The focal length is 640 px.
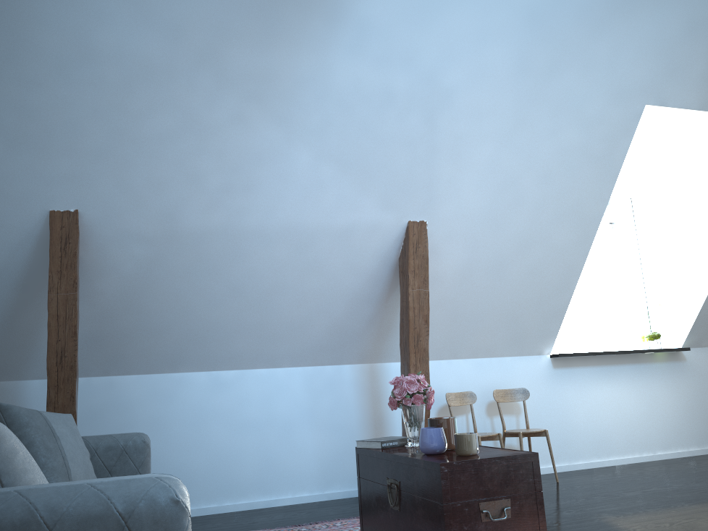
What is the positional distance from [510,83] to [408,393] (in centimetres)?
215

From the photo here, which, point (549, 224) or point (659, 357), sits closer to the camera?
point (549, 224)

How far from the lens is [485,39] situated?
3.88 m

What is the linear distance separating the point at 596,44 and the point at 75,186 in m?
3.32

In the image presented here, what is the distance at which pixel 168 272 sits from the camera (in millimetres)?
4029

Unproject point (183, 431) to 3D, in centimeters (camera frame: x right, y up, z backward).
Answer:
(-116, -113, -437)

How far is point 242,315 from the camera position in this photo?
4.35m

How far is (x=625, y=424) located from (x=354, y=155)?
350cm

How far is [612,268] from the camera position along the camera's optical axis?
69.0 feet

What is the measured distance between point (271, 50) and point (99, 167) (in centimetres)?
116

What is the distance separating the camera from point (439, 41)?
3808 mm

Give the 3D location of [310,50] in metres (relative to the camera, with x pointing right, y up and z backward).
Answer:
(-0.25, 1.21, -3.61)

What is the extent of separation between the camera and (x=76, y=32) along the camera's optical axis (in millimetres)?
3221

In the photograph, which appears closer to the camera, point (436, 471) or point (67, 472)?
point (436, 471)

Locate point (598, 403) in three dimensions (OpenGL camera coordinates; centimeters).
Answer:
(210, -118, -553)

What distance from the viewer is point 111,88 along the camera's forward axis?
3.40 metres

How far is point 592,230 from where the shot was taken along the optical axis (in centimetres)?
491

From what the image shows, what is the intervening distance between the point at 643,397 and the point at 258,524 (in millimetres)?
3653

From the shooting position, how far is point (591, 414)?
18.0ft

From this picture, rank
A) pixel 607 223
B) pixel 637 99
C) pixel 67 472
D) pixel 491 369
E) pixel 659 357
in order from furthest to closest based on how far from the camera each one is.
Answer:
pixel 607 223
pixel 659 357
pixel 491 369
pixel 637 99
pixel 67 472

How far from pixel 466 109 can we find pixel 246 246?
165cm

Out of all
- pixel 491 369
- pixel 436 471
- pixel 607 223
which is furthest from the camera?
pixel 607 223

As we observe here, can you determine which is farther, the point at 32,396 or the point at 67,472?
the point at 32,396
